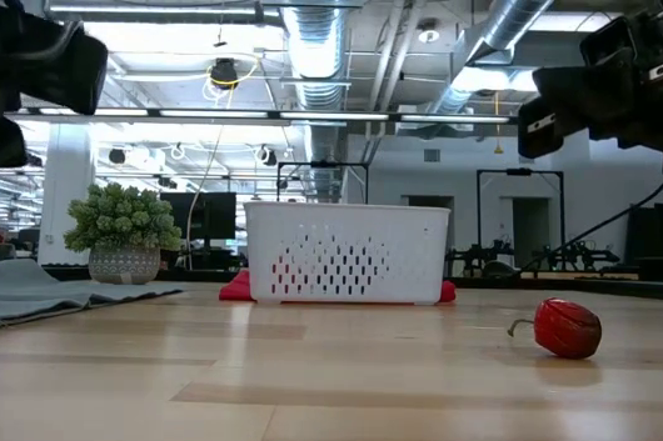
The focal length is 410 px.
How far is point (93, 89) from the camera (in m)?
0.251
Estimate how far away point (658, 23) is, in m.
0.359
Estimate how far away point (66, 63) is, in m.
0.240
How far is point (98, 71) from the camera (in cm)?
25.3
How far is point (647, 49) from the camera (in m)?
0.372
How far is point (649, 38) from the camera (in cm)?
36.7
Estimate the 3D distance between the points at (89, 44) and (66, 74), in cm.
2.5
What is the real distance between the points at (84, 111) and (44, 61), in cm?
4.9
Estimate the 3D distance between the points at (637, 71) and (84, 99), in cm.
42.5
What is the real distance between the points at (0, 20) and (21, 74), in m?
0.030
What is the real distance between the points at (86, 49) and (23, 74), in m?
0.041
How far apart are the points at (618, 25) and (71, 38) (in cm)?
45.4
